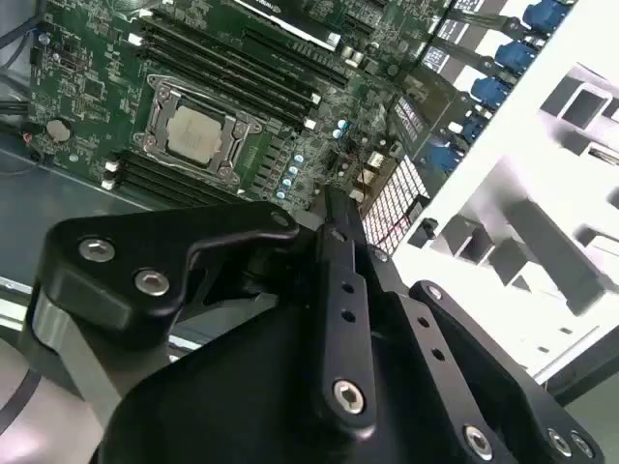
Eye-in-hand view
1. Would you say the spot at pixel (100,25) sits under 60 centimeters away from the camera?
Yes
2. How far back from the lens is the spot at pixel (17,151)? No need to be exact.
35 centimeters
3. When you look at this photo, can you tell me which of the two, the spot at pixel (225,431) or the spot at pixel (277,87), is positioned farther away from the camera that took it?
The spot at pixel (277,87)
